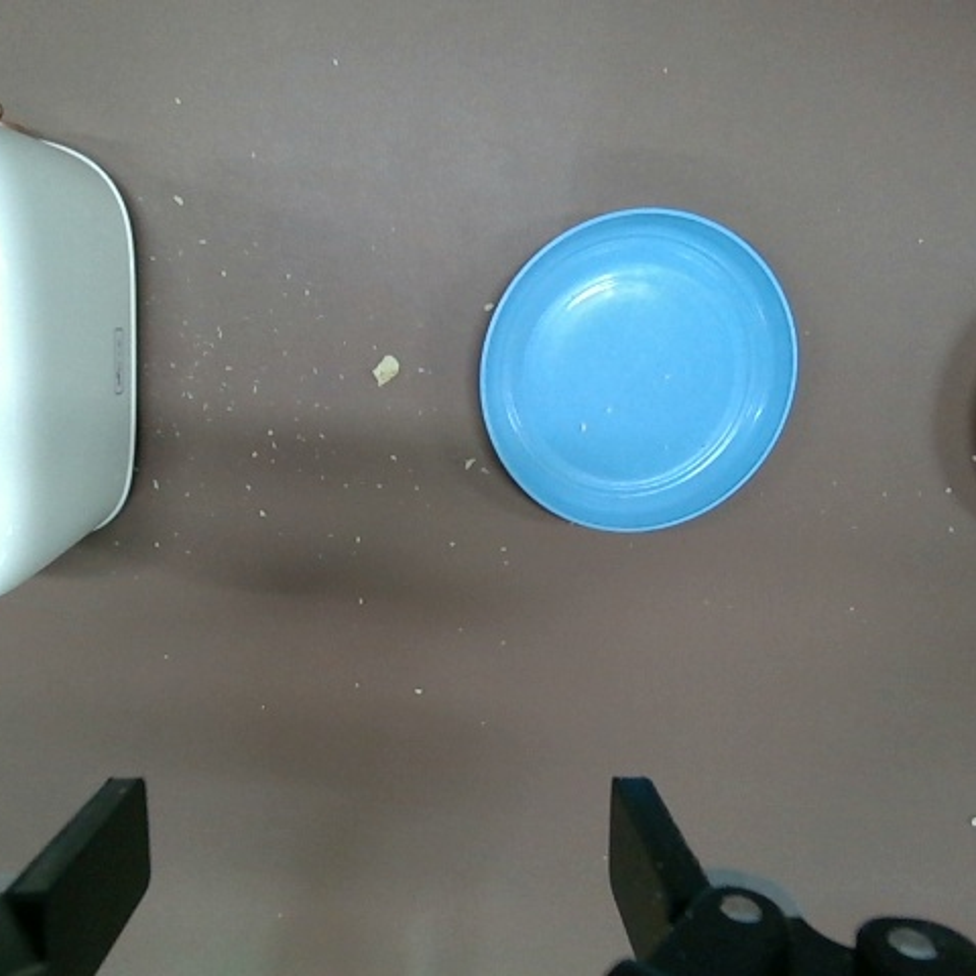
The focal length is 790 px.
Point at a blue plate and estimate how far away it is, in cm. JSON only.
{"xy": [639, 346], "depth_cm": 49.5}
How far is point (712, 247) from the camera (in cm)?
47.3
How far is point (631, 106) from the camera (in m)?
0.465
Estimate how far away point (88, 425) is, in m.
0.408
